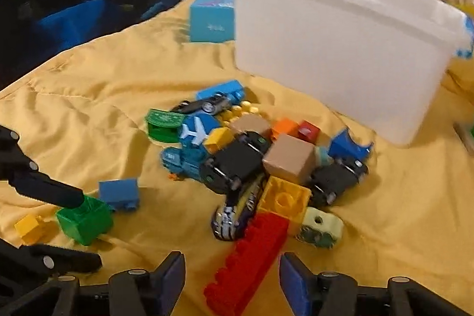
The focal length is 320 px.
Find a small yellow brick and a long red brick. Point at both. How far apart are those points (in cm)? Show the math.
Small yellow brick: pixel (30, 228), depth ~ 21.5 cm
Long red brick: pixel (250, 269), depth ~ 19.2 cm
Gap in the image plane ~ 17.0 cm
Depth gap = 21.5 - 19.2 = 2.3 cm
Straight-line distance = sqrt(gap in the image plane**2 + depth gap**2) = sqrt(17.0**2 + 2.3**2) = 17.2 cm
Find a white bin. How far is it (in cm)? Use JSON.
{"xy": [336, 45], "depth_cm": 29.1}
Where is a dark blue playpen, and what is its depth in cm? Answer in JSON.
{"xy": [64, 10], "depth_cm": 64.0}
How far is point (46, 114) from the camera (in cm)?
32.1
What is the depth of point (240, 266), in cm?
19.4
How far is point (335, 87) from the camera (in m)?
0.324
